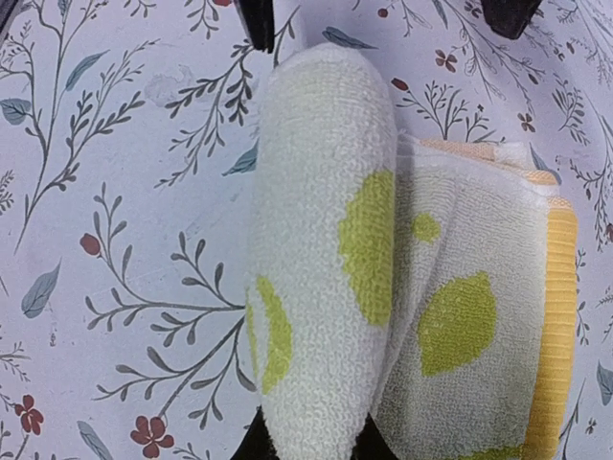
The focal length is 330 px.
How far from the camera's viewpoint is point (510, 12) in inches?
3.47

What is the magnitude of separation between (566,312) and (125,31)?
245 mm

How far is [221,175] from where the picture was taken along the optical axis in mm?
119

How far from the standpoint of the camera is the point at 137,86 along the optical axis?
12.3 centimetres

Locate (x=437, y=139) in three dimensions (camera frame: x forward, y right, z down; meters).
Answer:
(0.132, 0.057, -0.039)

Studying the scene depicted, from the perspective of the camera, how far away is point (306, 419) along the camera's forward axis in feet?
0.188

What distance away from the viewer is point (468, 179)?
117 millimetres

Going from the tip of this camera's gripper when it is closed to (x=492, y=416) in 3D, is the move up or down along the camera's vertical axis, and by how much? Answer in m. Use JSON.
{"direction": "down", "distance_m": 0.019}

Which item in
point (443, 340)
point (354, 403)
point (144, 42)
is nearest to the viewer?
point (354, 403)

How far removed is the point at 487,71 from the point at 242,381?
18.8 centimetres

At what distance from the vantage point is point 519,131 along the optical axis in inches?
5.49

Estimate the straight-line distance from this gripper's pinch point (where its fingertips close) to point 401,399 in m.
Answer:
0.032

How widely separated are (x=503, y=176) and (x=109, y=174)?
163mm

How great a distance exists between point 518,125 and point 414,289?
0.363 feet

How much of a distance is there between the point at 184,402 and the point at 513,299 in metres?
0.131

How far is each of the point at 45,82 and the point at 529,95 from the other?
0.263m

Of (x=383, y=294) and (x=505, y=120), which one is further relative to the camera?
(x=505, y=120)

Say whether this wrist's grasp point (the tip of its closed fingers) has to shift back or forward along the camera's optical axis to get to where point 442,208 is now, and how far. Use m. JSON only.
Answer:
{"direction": "forward", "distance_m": 0.018}

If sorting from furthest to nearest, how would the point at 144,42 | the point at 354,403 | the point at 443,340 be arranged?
the point at 144,42 → the point at 443,340 → the point at 354,403

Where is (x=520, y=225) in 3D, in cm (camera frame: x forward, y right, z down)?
(11.7, 8.9, -0.1)

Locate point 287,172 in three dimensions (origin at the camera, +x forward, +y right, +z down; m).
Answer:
(0.073, -0.004, -0.012)

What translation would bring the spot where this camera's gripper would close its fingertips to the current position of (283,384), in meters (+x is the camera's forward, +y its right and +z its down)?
(-0.032, -0.006, -0.020)

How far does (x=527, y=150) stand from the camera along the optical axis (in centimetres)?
13.6

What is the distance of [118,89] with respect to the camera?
0.122m

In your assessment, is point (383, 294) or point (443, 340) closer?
point (383, 294)

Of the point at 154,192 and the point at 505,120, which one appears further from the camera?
the point at 505,120

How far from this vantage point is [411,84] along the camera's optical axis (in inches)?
5.36
